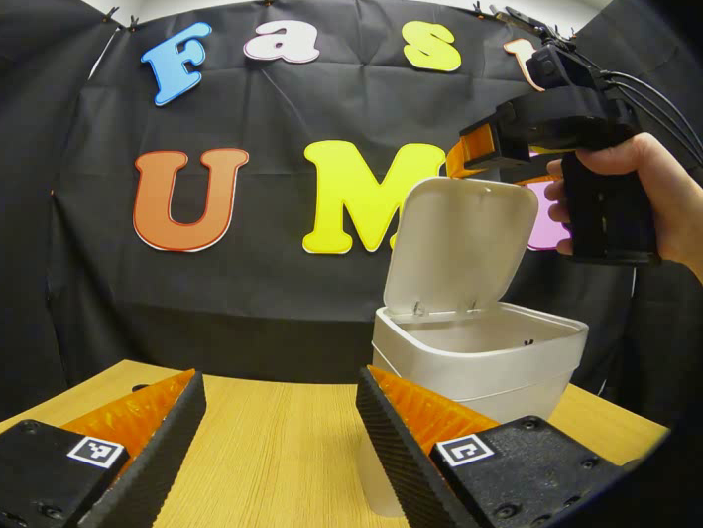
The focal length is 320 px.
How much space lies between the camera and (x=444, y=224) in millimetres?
373

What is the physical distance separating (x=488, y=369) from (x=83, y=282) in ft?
2.827

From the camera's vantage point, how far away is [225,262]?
658 millimetres

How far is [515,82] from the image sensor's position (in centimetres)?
74.7

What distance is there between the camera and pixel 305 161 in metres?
0.699

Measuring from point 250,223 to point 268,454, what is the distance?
532 mm

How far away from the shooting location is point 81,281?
58.9 cm

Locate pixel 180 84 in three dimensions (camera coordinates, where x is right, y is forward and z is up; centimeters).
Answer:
(-46.0, 66.9, 58.4)

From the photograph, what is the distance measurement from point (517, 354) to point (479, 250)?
0.215m

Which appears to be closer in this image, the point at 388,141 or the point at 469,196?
the point at 469,196

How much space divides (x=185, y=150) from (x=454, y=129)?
0.706 meters

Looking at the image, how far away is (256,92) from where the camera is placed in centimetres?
69.2

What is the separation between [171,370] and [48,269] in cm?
44.6

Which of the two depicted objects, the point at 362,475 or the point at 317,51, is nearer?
the point at 362,475

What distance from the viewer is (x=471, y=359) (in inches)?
8.12

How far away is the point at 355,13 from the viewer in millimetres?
715

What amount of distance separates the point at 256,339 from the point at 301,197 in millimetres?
376

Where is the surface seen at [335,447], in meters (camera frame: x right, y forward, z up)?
(-0.008, 0.431, -0.333)

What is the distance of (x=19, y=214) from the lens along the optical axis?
42.6 cm

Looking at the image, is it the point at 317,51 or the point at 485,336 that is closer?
the point at 485,336

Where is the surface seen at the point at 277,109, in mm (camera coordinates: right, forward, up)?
(-173, 698, 444)
